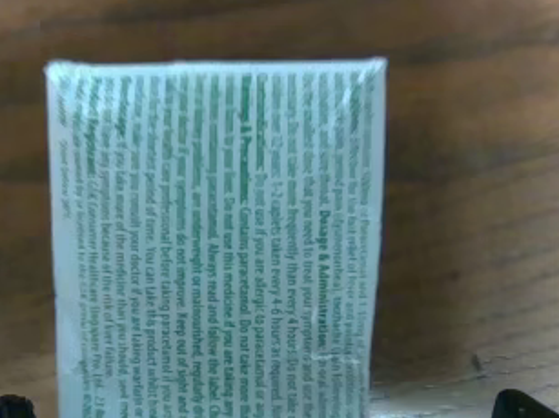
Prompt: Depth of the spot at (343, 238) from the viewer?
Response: 11 centimetres.

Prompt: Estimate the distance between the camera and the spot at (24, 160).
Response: 11 centimetres.

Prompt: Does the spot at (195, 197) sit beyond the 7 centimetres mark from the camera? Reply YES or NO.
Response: YES.

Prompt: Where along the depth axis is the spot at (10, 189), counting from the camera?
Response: 11 centimetres.

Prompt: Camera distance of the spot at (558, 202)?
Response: 11 centimetres.

